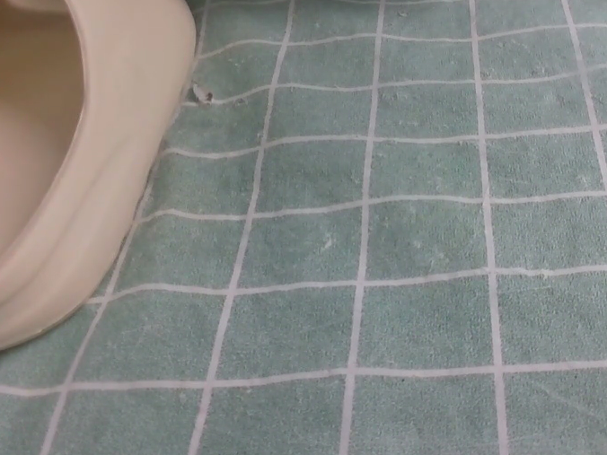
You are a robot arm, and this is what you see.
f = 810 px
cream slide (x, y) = (13, 147)
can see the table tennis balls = NO
